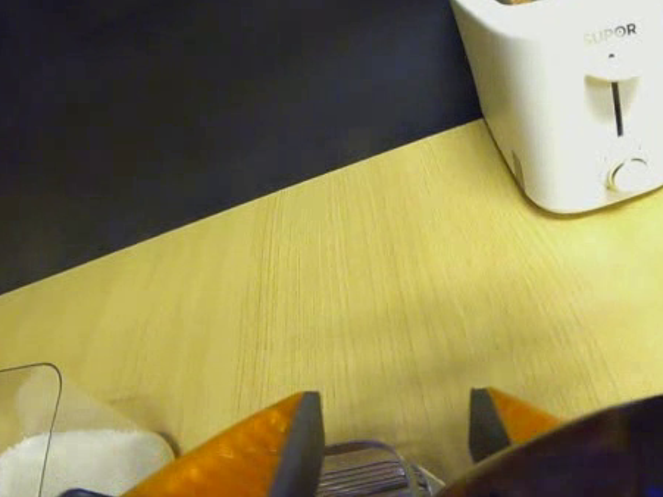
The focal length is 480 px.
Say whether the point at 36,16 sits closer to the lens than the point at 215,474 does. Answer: no
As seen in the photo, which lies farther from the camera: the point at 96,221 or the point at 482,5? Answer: The point at 96,221 sits farther back.
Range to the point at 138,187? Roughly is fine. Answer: Around 47 cm.
